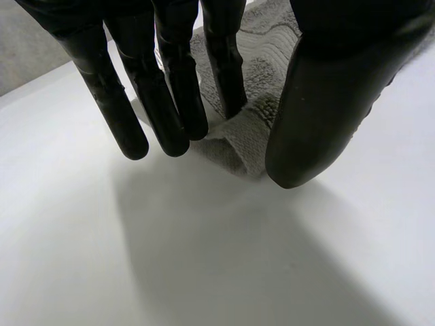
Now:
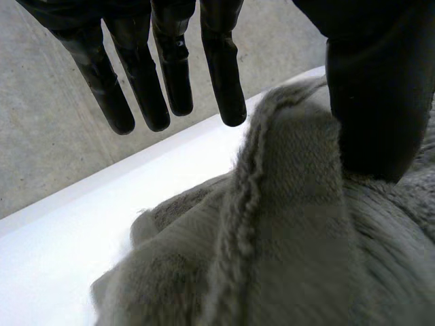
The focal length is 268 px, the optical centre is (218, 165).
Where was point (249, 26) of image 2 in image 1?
out of view
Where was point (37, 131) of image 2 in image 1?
out of view
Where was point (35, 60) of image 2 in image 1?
out of view
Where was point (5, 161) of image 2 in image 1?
out of view
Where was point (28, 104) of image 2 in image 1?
out of view
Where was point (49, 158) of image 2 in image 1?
out of view
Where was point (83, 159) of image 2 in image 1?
out of view
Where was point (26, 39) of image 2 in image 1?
out of view
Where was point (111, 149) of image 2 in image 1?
out of view
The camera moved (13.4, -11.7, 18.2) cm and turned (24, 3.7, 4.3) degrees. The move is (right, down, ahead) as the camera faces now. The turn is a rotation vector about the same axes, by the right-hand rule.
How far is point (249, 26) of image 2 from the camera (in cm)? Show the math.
In image 1: out of view, so can't triangulate
Depth by eye ≈ 70.8 cm
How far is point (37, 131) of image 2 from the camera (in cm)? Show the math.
In image 1: out of view, so can't triangulate
Depth by eye ≈ 50.5 cm
